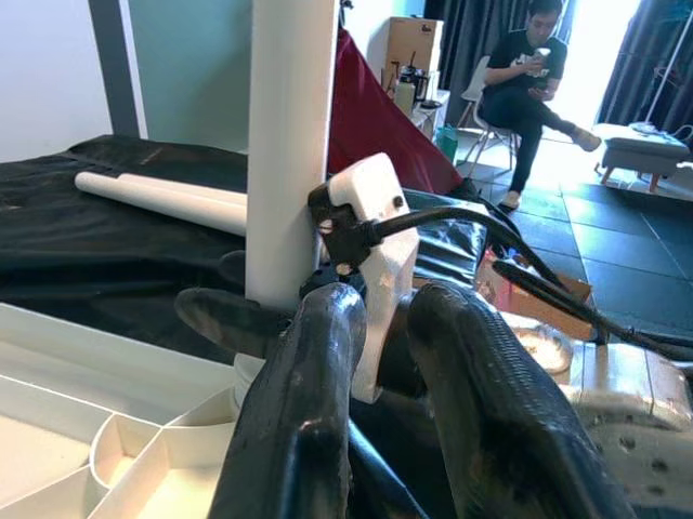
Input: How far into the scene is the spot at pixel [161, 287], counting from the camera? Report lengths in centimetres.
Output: ~33.2 cm
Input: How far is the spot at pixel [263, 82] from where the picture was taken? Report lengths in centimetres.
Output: ~18.3 cm
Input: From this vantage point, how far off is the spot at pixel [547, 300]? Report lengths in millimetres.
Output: ~227 mm
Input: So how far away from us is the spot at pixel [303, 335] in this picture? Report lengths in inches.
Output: ~2.9 in
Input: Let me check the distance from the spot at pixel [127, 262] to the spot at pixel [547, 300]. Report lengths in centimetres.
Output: ~30.8 cm
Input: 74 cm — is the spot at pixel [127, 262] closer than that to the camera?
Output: yes
